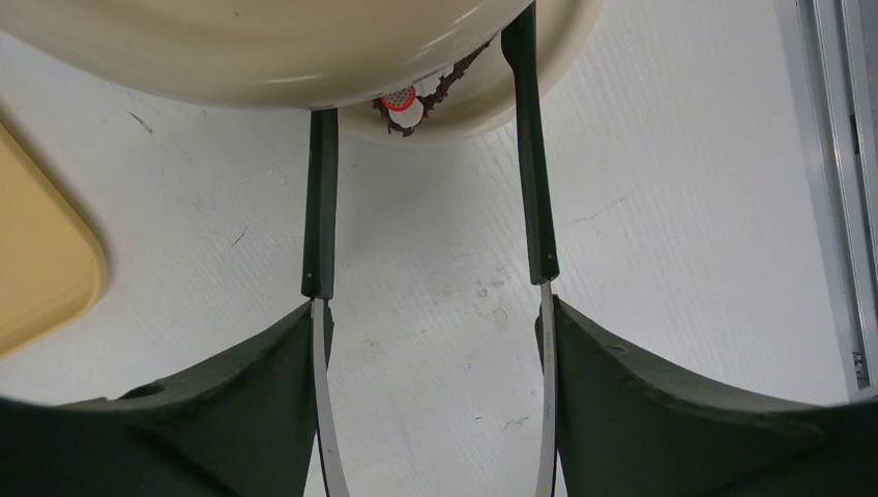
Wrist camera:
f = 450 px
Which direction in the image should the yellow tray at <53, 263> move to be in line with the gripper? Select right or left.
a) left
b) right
b
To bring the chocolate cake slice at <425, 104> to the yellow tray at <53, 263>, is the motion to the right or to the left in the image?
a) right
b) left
b
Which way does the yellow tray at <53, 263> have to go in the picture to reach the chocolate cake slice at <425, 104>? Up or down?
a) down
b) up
b
